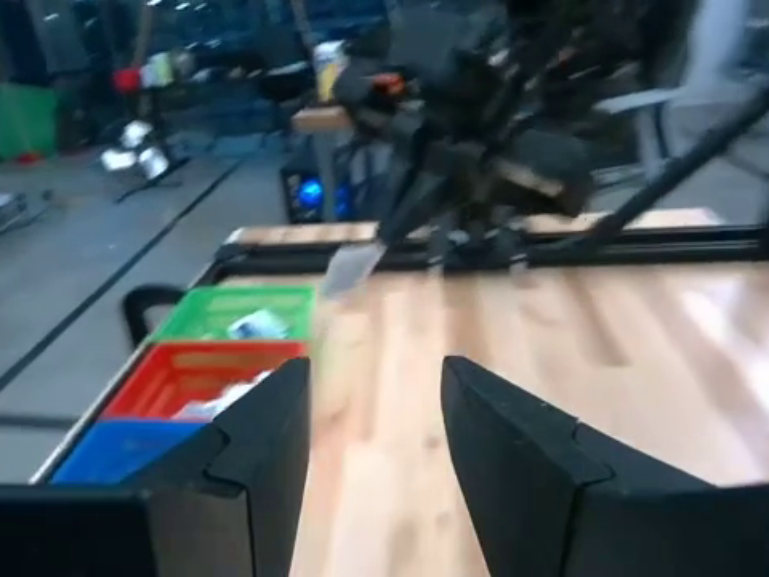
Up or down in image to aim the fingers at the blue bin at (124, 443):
Down
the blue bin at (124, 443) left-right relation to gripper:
Left
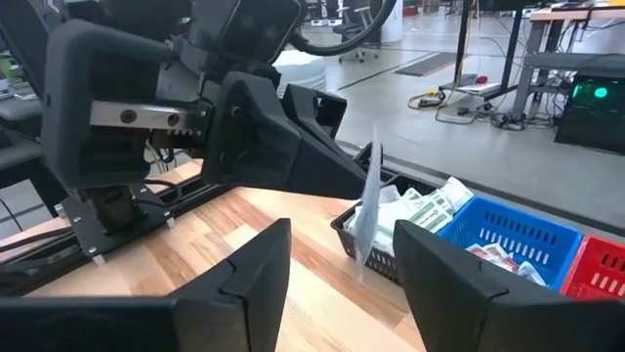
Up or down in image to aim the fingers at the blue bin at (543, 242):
Down
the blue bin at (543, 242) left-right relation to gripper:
Right
